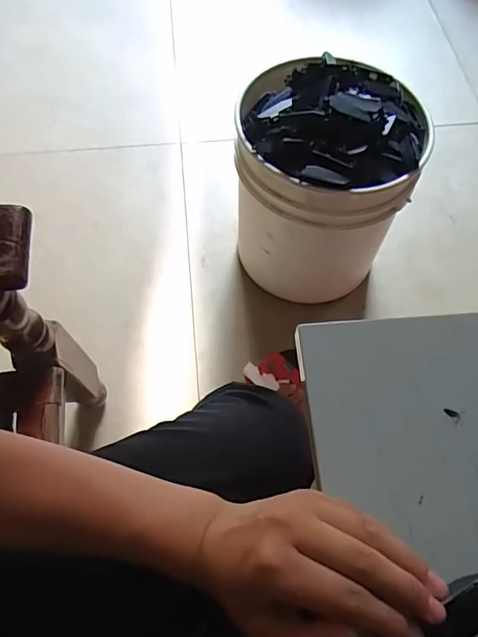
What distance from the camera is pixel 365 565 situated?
0.736 feet

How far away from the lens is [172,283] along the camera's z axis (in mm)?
1044

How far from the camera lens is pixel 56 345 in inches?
23.71

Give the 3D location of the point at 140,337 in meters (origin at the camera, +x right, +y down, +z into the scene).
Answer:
(-0.201, 0.039, 0.968)

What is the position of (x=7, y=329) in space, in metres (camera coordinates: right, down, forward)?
(-0.249, 0.012, 0.512)

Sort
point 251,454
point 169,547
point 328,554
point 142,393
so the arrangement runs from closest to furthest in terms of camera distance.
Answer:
point 328,554
point 169,547
point 251,454
point 142,393

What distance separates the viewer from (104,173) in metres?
1.15

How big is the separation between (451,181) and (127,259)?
31.25 inches

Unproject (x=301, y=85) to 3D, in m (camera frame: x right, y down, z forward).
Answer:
(0.097, -0.364, 0.740)

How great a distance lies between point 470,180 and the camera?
1.14 m

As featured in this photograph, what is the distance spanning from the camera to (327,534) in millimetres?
234

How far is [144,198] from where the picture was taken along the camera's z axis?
3.712 ft

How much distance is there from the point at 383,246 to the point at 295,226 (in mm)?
342

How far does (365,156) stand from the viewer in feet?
2.21

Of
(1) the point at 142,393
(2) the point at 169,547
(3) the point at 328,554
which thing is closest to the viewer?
(3) the point at 328,554

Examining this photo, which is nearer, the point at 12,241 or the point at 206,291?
the point at 12,241

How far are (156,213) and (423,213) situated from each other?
619 mm

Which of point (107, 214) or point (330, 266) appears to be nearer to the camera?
point (330, 266)

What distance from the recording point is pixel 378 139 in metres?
0.69

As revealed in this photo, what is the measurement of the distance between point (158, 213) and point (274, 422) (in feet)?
2.72

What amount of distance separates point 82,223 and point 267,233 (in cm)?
50.0

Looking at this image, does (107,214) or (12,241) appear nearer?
(12,241)

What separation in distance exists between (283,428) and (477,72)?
58.68 inches
